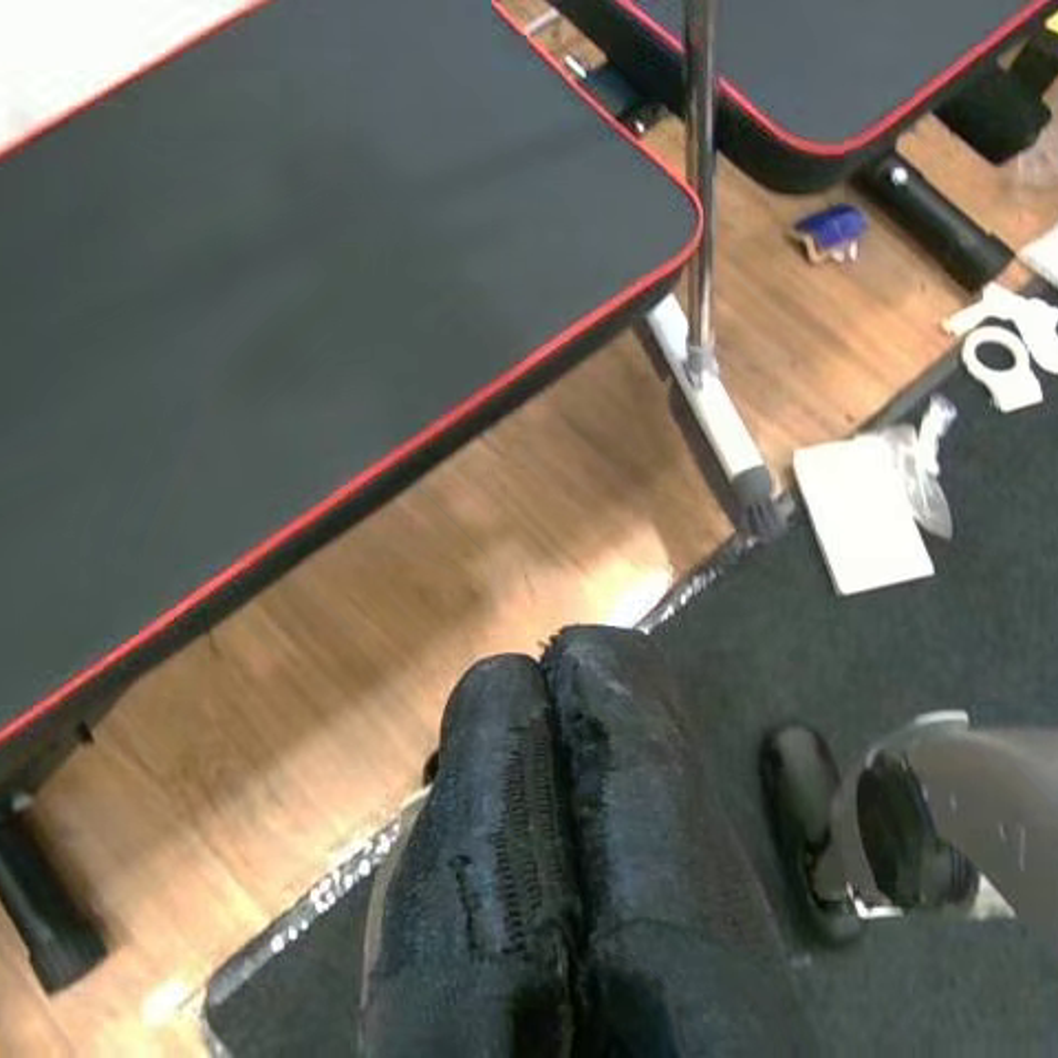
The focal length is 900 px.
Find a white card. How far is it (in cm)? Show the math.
Position in the image: (860, 516)
Edges: (837, 444), (887, 585)
Apparent span = √((887 − 837)² + (585 − 444)²) = 150 px
Actual span ≈ 14.3 cm
Depth = focal length × actual span / apparent span = 900 × 14.3 / 150 = 85.8 cm
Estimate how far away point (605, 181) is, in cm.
42.7
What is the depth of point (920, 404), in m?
0.890
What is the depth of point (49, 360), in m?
0.400
